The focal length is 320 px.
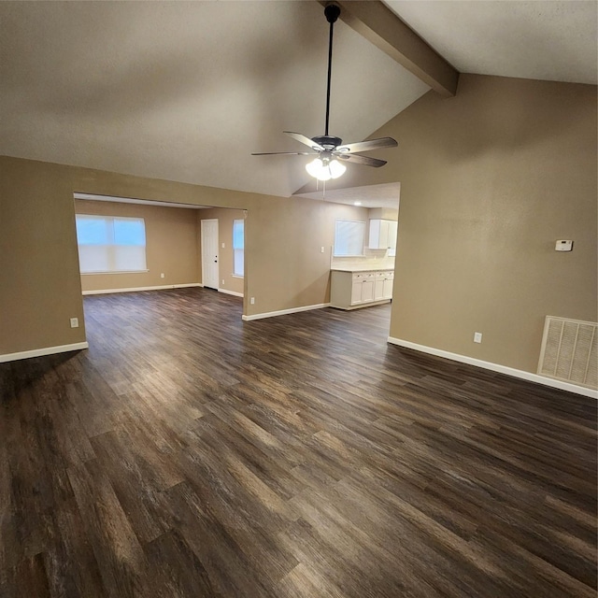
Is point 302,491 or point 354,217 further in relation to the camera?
point 354,217

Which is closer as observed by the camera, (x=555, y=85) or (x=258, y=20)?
(x=258, y=20)

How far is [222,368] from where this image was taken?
3787 millimetres

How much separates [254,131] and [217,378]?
3076mm

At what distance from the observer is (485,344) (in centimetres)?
400

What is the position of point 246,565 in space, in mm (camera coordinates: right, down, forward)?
(-248, 1251, 1522)

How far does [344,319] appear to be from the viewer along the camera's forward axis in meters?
6.34

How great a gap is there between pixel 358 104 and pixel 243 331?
12.0 feet

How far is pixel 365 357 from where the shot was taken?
14.1 feet

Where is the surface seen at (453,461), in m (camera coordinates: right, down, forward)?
(1.09, 1.15, 2.29)

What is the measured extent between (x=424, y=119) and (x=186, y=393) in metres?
4.38

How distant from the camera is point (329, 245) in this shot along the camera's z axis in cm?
722

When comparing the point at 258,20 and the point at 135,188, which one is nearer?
the point at 258,20

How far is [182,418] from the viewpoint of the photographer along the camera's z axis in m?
2.74

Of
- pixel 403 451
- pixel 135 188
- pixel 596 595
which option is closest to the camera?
pixel 596 595

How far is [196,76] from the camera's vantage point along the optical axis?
311 centimetres

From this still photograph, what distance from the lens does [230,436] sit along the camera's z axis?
251cm

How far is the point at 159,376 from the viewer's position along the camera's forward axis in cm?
354

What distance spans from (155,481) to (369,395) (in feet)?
6.55

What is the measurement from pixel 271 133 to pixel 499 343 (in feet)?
12.7

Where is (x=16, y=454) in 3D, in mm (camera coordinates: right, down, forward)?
(-1954, 1075, 2244)

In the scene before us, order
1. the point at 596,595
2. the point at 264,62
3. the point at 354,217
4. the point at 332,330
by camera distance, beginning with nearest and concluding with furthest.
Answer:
the point at 596,595, the point at 264,62, the point at 332,330, the point at 354,217

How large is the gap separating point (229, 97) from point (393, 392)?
3.55m
